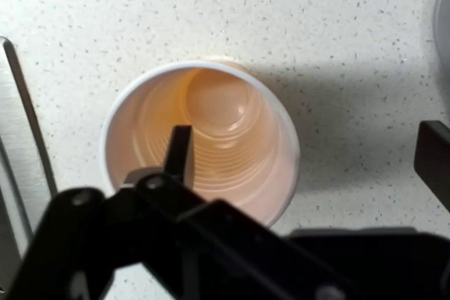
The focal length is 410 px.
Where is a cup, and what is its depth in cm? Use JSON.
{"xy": [201, 94], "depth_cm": 28.5}
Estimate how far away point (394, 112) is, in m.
0.297
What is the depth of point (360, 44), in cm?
28.8
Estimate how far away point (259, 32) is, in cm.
29.2
